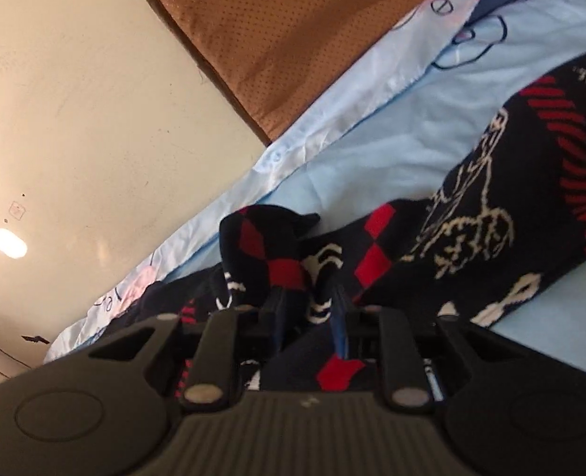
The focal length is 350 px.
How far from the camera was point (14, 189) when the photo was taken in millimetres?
329

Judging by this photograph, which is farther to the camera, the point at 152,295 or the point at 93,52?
the point at 152,295

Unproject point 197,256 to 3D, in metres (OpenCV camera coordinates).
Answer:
(-0.100, 0.020, 0.361)

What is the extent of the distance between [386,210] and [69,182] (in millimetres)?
338

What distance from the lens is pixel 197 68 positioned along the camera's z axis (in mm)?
276

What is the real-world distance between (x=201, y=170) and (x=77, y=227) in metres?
0.18

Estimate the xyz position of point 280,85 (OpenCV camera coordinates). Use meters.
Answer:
(-0.011, -0.129, 0.281)

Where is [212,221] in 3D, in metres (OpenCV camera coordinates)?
(-0.089, -0.018, 0.384)

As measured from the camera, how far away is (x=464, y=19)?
211mm

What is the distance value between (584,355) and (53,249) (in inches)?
20.70

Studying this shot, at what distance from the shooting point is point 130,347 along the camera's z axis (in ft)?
0.25

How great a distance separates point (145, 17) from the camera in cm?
23.8

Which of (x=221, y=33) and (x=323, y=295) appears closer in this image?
(x=323, y=295)

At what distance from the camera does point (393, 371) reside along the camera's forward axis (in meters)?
0.07

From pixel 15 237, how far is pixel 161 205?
24.0cm

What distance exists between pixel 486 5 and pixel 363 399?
29.2cm

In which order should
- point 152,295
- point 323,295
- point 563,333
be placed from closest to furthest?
point 563,333 < point 323,295 < point 152,295

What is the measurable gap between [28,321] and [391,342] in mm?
676

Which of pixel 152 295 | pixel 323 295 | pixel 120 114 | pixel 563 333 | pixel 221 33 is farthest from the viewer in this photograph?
pixel 152 295

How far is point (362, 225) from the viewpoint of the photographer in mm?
207

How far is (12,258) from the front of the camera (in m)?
0.40

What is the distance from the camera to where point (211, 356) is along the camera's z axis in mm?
72

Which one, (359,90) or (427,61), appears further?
(359,90)
